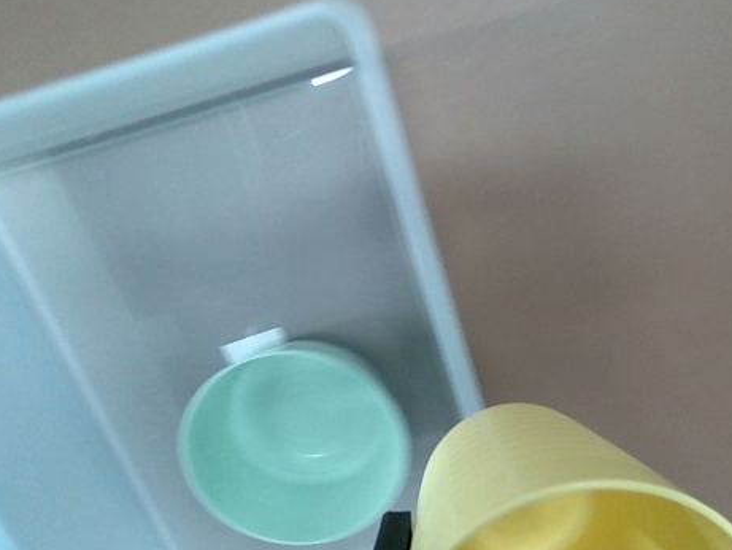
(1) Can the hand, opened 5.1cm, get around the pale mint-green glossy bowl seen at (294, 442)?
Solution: No.
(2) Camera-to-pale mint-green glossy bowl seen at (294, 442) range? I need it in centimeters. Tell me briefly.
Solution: About 39.0cm from the camera.
